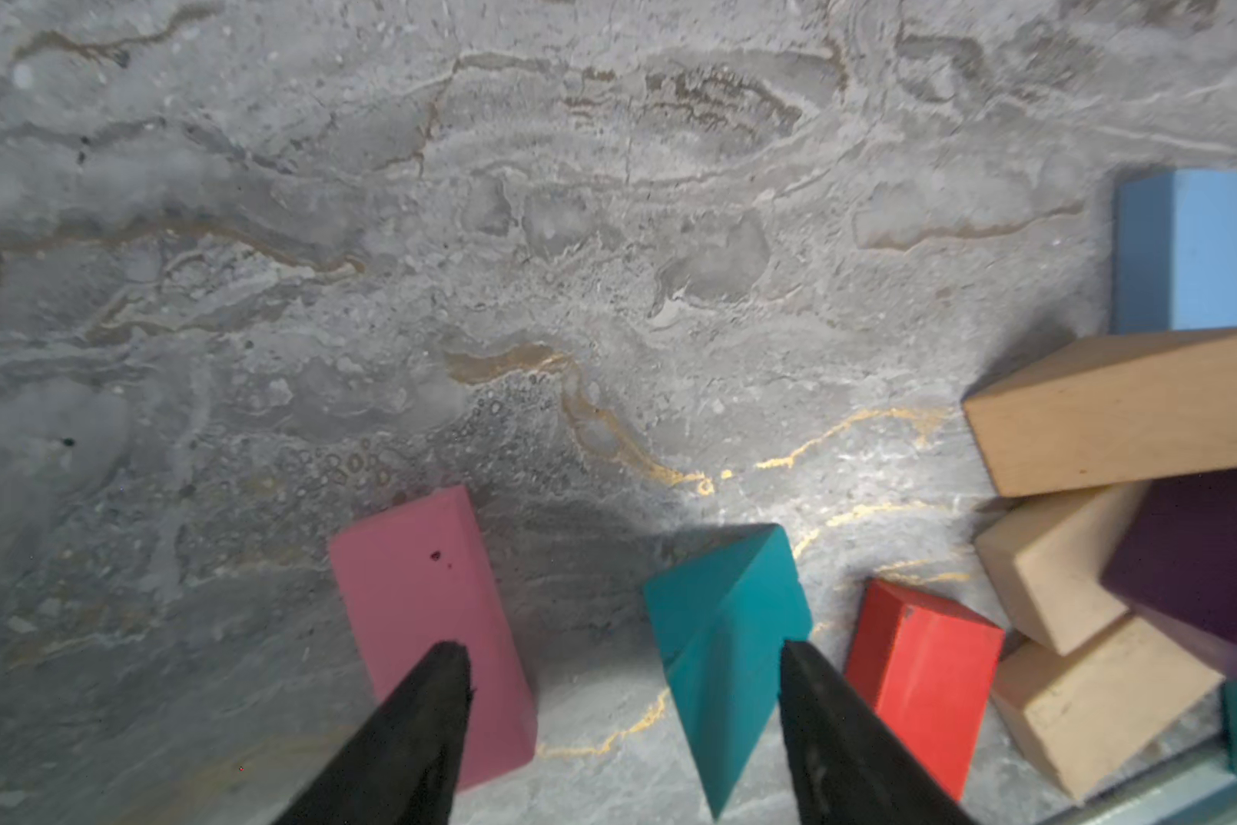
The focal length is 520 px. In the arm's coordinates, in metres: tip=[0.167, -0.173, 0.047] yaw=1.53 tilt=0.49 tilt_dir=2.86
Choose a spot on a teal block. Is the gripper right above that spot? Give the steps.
Teal block: pixel (726, 606)
Where the gripper would land: (607, 589)
Offset right in the image ≈ 0.024 m
Offset up in the image ≈ 0.005 m (measured parallel to the ground, though from here the point appears below the landing spot)
Image right, in the arm's axes = (cos(yaw), sin(yaw)) = (cos(1.53), sin(1.53)) = (0.041, 0.999)
Image up, in the arm's axes = (-sin(yaw), cos(yaw)) = (-0.999, 0.041)
Move = offset right × image right + offset up × image up = 0.024 × (0.041, 0.999) + 0.005 × (-0.999, 0.041) = (-0.004, 0.024) m
New position = tip + move = (0.167, -0.173) + (-0.004, 0.024) = (0.163, -0.149) m
Length of the move = √((-0.004)² + 0.024²) = 0.024 m
Lined up (within 0.02 m)? 0.024 ≥ 0.02, so no
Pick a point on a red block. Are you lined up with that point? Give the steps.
Red block: pixel (926, 647)
Where the gripper would land: (607, 589)
Offset right in the image ≈ 0.079 m
Offset up in the image ≈ -0.012 m
Image right, in the arm's axes = (cos(yaw), sin(yaw)) = (cos(1.53), sin(1.53)) = (0.041, 0.999)
Image up, in the arm's axes = (-sin(yaw), cos(yaw)) = (-0.999, 0.041)
Move = offset right × image right + offset up × image up = 0.079 × (0.041, 0.999) + (-0.012) × (-0.999, 0.041) = (0.015, 0.078) m
New position = tip + move = (0.167, -0.173) + (0.015, 0.078) = (0.182, -0.095) m
Length of the move = √(0.015² + 0.078²) = 0.079 m
Lined up (within 0.02 m)? 0.079 ≥ 0.02, so no
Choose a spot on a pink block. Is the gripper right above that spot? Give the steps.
Pink block: pixel (409, 561)
Where the gripper would land: (607, 589)
Offset right in the image ≈ -0.046 m
Offset up in the image ≈ 0.013 m
Image right, in the arm's axes = (cos(yaw), sin(yaw)) = (cos(1.53), sin(1.53)) = (0.041, 0.999)
Image up, in the arm's axes = (-sin(yaw), cos(yaw)) = (-0.999, 0.041)
Move = offset right × image right + offset up × image up = -0.046 × (0.041, 0.999) + 0.013 × (-0.999, 0.041) = (-0.015, -0.045) m
New position = tip + move = (0.167, -0.173) + (-0.015, -0.045) = (0.152, -0.218) m
Length of the move = √((-0.015)² + (-0.045)²) = 0.047 m
Lined up (within 0.02 m)? 0.047 ≥ 0.02, so no
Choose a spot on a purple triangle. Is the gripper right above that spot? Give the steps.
Purple triangle: pixel (1233, 557)
Where the gripper would land: (607, 589)
Offset right in the image ≈ 0.132 m
Offset up in the image ≈ 0.014 m
Image right, in the arm's axes = (cos(yaw), sin(yaw)) = (cos(1.53), sin(1.53)) = (0.041, 0.999)
Image up, in the arm's axes = (-sin(yaw), cos(yaw)) = (-0.999, 0.041)
Move = offset right × image right + offset up × image up = 0.132 × (0.041, 0.999) + 0.014 × (-0.999, 0.041) = (-0.009, 0.132) m
New position = tip + move = (0.167, -0.173) + (-0.009, 0.132) = (0.158, -0.041) m
Length of the move = √((-0.009)² + 0.132²) = 0.132 m
Lined up (within 0.02 m)? 0.132 ≥ 0.02, so no
